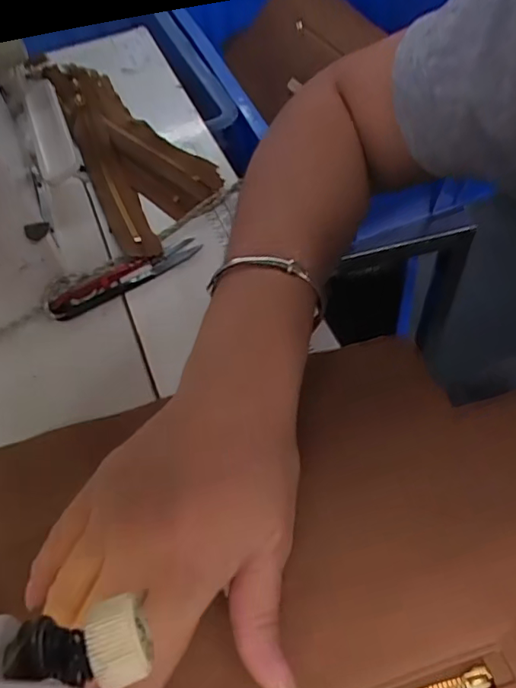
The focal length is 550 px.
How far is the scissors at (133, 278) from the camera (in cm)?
36.8
